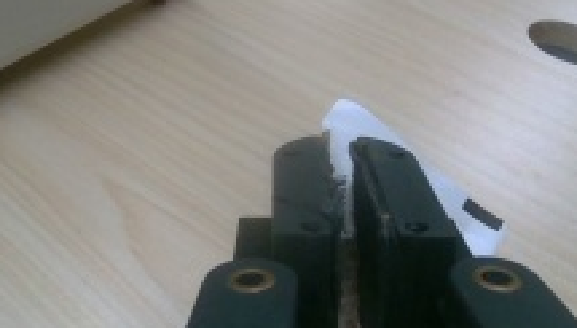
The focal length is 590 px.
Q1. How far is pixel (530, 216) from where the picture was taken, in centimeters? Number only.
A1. 24.0

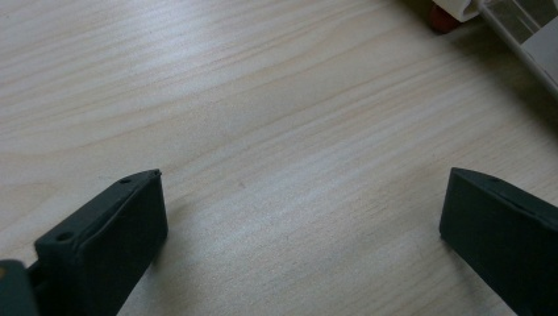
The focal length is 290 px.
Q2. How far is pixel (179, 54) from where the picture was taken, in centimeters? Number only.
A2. 15.8

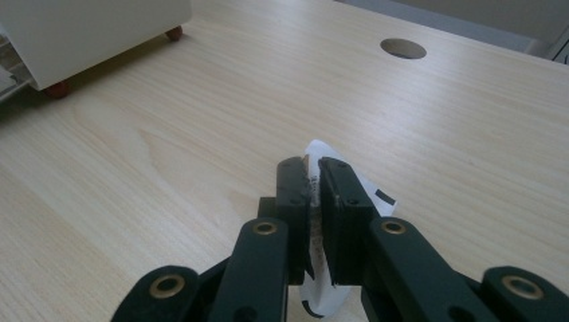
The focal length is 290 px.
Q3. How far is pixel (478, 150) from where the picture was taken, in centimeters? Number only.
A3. 21.2

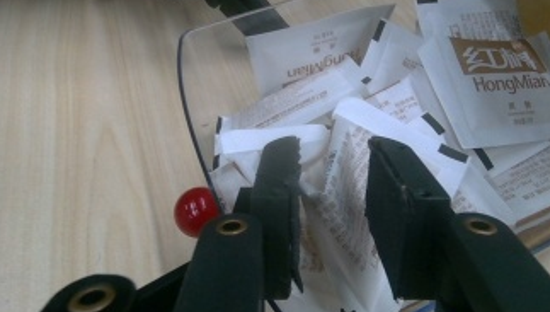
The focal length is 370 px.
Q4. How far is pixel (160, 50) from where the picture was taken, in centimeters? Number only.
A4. 22.4

